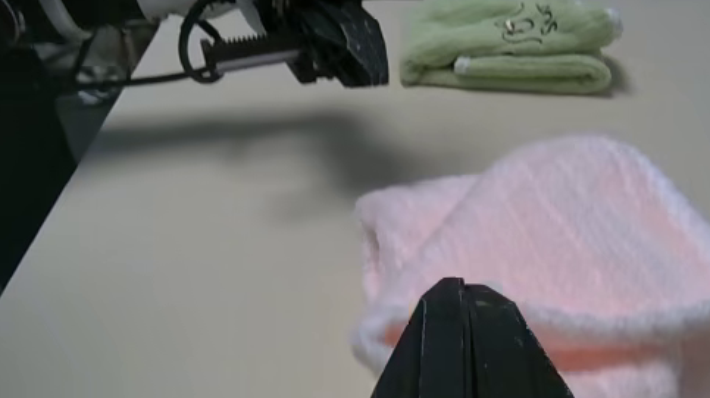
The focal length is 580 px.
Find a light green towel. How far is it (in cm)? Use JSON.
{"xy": [475, 40], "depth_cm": 47.0}
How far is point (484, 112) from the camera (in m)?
0.430
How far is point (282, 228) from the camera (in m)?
0.307
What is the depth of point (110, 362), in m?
0.231
